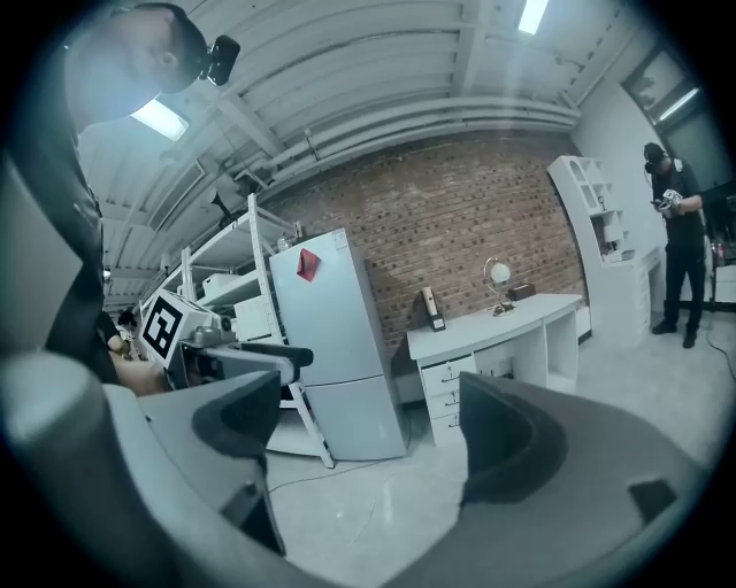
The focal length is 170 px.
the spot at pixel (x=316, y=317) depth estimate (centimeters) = 92.6
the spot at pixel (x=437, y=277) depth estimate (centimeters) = 141.5
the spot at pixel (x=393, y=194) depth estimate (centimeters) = 145.7
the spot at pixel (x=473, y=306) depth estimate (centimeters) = 136.7
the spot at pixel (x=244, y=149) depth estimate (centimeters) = 117.8
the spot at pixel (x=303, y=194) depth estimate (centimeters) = 160.6
